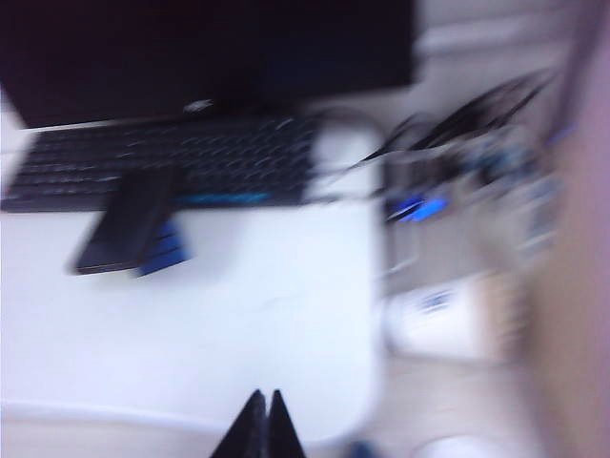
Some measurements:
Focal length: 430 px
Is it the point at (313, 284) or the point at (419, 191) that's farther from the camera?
point at (419, 191)

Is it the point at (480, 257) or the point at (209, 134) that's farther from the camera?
point at (209, 134)

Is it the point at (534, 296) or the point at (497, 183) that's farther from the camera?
point at (497, 183)

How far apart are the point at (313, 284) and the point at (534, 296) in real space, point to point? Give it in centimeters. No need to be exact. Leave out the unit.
21

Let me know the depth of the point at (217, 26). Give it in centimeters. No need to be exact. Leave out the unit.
49

